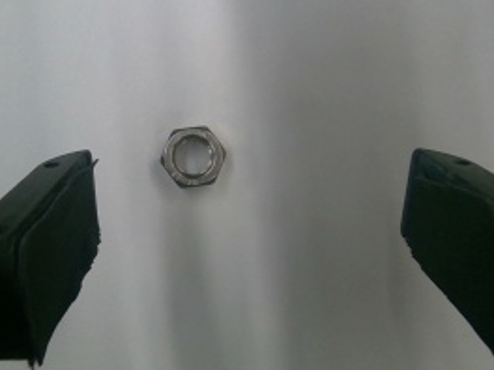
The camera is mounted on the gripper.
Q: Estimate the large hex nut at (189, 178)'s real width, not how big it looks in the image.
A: 2.2 cm
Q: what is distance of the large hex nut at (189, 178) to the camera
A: 14.7 cm
